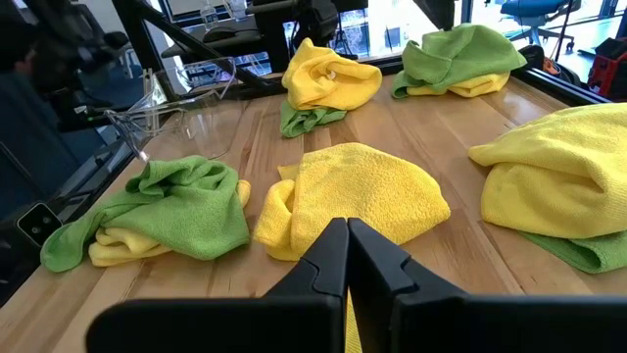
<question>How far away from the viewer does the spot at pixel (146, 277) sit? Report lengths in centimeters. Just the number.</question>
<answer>32.7</answer>
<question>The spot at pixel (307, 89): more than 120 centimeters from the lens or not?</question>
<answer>No</answer>
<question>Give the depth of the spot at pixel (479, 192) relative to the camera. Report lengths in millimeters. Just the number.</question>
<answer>352</answer>
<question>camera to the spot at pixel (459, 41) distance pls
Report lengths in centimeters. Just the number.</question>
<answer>54.6</answer>
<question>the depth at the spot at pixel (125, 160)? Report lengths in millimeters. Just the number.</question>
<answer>578</answer>
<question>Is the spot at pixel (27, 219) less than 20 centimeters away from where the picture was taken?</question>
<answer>No</answer>
